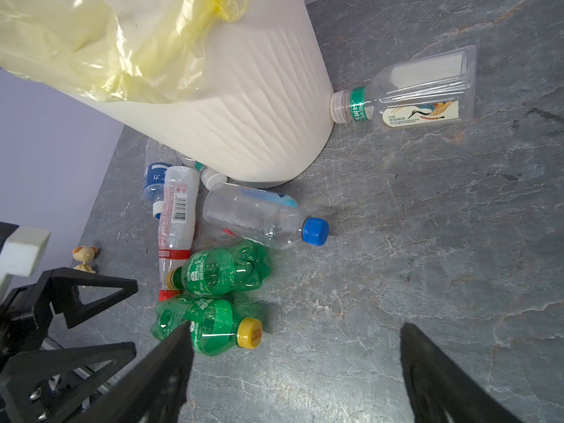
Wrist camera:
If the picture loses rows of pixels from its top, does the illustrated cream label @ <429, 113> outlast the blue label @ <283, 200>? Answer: no
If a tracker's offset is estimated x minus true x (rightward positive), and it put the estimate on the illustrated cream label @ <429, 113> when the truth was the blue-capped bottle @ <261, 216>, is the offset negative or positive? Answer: positive
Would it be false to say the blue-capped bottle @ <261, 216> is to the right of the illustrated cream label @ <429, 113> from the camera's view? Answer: yes
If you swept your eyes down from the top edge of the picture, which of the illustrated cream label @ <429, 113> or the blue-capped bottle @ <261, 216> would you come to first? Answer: the illustrated cream label
